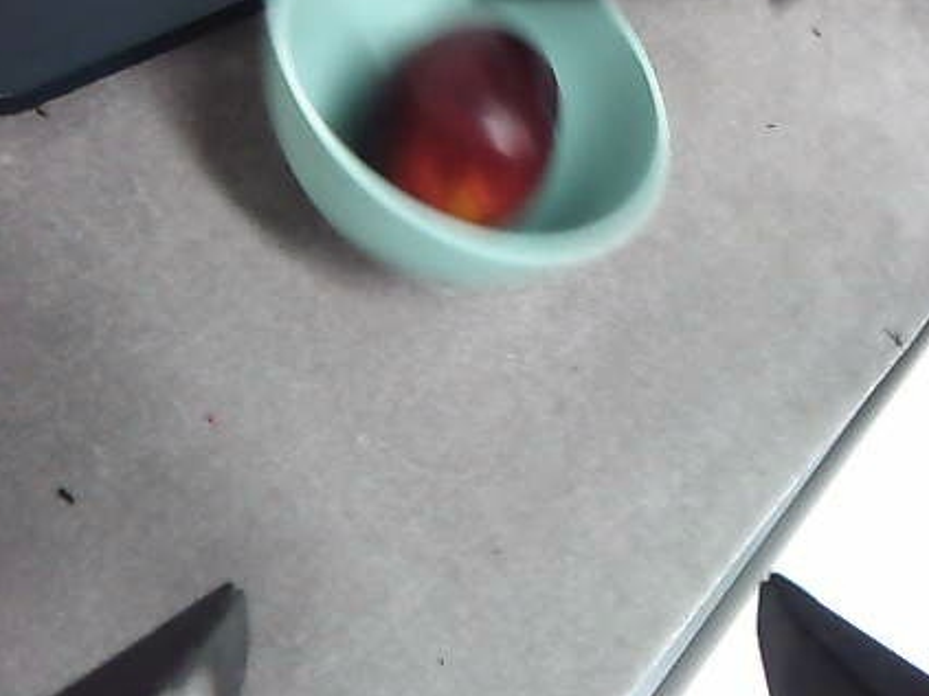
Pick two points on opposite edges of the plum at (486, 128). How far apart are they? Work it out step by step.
Actual span ≈ 5.2 cm
Edges: (396, 81), (547, 161)
Span in the image = sqrt((547 - 396)^2 + (161 - 81)^2) = 171 px
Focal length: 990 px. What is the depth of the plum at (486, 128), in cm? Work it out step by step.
Distance from the camera = focal length * actual span / span in the image = 990 * 5.2 / 171 = 30.1 cm
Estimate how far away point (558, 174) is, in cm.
34.2
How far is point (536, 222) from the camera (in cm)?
32.4
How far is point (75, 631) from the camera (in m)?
0.255
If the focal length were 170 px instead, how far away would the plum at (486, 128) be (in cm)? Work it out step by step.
Distance from the camera = focal length * actual span / span in the image = 170 * 5.2 / 171 = 5.2 cm
